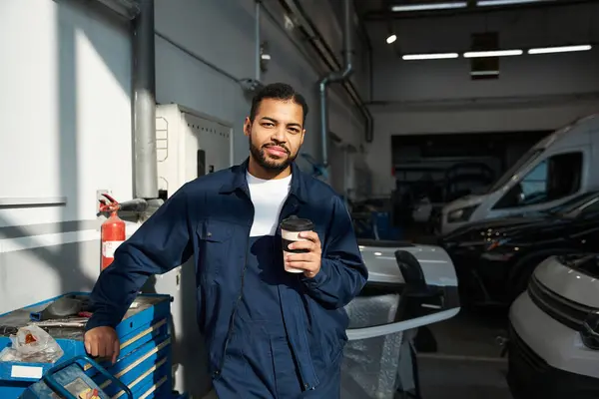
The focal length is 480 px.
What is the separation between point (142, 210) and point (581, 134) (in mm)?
5976

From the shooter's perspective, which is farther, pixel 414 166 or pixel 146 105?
pixel 414 166

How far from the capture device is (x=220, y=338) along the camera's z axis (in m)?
1.46

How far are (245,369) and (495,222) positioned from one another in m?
4.45

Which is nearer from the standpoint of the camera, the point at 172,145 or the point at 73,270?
the point at 73,270

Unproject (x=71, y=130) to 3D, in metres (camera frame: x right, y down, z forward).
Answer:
(-1.00, -0.30, 2.13)

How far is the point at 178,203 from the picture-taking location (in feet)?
5.22

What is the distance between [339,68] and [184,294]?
684 centimetres

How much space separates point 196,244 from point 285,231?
40 cm

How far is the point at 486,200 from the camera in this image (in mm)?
7039

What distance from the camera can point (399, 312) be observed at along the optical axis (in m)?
2.46

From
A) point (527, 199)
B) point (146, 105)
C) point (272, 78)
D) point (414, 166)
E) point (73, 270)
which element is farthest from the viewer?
point (414, 166)

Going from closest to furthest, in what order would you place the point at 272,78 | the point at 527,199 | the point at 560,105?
the point at 272,78
the point at 527,199
the point at 560,105

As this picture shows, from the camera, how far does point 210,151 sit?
307 cm

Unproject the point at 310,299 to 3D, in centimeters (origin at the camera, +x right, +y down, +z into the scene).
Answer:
(4, 31, 148)

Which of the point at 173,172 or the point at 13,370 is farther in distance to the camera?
the point at 173,172

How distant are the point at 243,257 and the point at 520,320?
2.30m

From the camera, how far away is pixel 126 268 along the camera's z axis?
4.91ft

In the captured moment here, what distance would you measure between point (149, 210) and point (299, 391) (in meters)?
1.50

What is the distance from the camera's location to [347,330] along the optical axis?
2.18 metres

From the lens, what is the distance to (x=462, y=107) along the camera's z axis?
13.0m

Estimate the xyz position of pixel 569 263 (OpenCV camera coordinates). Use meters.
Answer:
(1.71, 0.41, 3.06)

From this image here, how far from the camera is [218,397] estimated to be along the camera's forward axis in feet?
4.90
